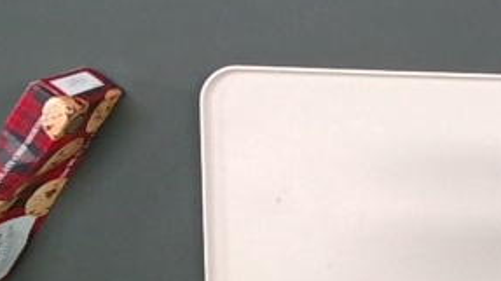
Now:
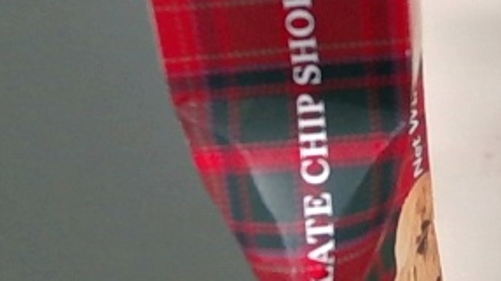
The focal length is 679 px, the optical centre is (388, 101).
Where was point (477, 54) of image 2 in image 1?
[260, 134]
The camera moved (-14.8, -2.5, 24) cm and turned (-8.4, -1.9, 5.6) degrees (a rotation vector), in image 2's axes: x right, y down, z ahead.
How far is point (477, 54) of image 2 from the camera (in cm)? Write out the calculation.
Same point in image 1: (260, 134)
Lens distortion: small
Without the rotation = (260, 134) rotated by (8.4, 1.9, -5.6) degrees = (282, 46)
Disparity in x = 282 - 477 = -195 px
Pixels from centre = 282 - 388 = -106 px
Depth = (focal length * move right - pixels from centre * move ahead) / disparity = (679 * (-14.8) - (-106) * 24) / (-195) = (-10049.2 - (-2544)) / (-195) = -7505.2 / (-195) = 38.5 cm
